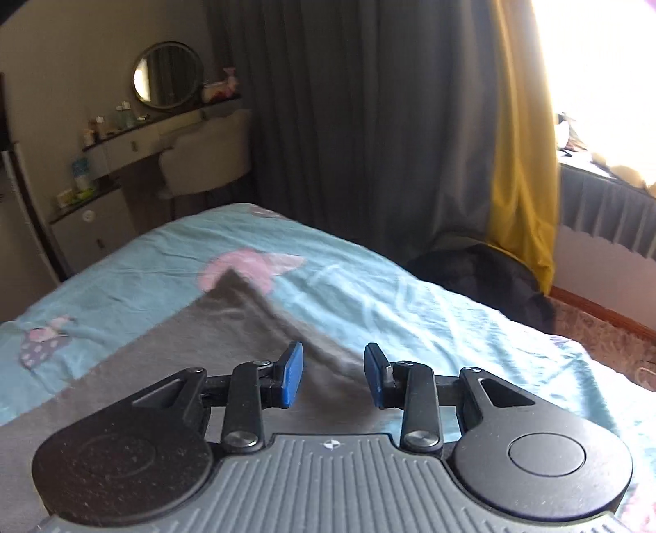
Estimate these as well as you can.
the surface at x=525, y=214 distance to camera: 786 mm
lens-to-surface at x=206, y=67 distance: 1524 mm
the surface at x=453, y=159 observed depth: 827 mm
